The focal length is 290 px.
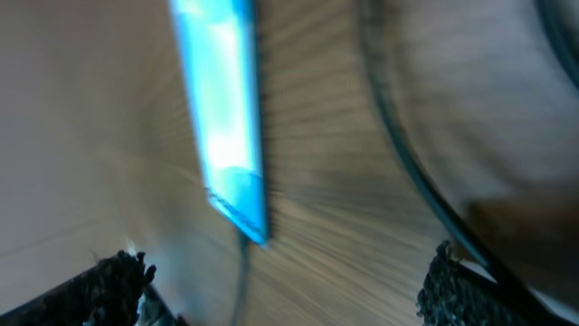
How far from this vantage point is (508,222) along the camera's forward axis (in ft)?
0.28

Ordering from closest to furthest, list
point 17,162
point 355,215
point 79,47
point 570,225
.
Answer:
point 570,225 → point 355,215 → point 79,47 → point 17,162

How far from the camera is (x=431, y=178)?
0.10m

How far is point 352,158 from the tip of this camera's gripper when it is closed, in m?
0.05

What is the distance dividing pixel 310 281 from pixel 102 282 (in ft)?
0.42

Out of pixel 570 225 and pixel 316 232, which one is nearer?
pixel 570 225

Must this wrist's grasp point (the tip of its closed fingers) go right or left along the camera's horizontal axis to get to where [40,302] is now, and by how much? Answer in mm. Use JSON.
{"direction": "left", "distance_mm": 51}

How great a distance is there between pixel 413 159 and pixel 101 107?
0.59 m

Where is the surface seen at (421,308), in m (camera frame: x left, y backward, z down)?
(-0.055, -0.119, 0.060)

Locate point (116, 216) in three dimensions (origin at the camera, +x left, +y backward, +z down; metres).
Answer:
(0.533, -0.911, 0.172)

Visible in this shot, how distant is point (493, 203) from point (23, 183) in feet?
3.37

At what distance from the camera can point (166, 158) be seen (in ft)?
1.07

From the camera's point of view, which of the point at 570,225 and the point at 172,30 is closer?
the point at 570,225

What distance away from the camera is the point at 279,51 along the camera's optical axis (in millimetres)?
136

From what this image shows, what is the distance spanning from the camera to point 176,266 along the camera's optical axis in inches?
18.87

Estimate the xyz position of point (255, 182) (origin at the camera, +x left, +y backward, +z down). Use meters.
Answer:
(0.019, -0.175, 0.012)

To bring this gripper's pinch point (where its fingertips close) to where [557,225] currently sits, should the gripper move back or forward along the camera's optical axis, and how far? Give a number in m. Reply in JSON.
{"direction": "back", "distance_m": 0.018}

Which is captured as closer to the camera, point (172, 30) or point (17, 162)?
point (172, 30)

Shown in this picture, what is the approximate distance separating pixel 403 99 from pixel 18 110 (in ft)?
3.26

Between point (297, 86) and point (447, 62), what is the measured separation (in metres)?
0.07

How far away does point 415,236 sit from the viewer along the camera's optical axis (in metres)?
0.11

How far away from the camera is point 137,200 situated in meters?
0.57

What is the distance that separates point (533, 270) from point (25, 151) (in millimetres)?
1028

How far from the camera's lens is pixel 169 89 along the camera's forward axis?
25.4cm

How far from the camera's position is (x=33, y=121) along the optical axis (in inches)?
30.47

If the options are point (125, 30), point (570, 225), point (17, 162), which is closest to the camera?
point (570, 225)

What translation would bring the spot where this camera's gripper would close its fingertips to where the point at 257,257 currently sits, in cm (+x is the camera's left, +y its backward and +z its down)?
(2.3, -13.2, 3.9)
